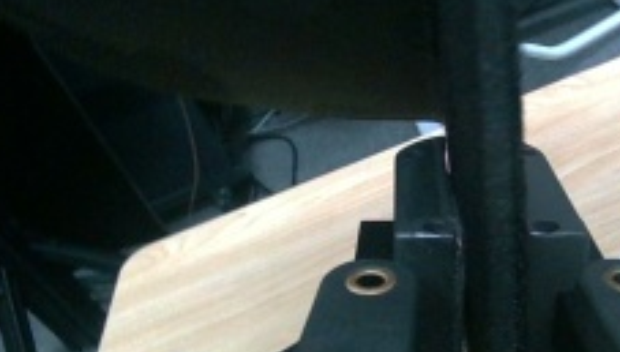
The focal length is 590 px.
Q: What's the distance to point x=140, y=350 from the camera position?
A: approx. 0.456 metres
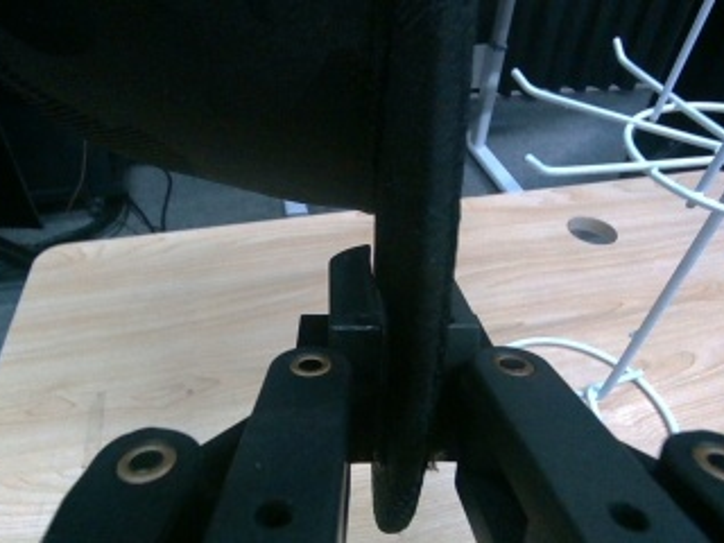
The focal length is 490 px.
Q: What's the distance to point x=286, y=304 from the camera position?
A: approx. 0.417 metres
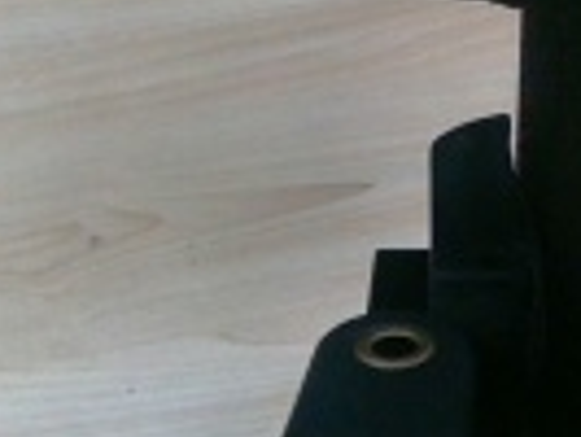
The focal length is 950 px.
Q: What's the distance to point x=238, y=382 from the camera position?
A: approx. 0.287 metres
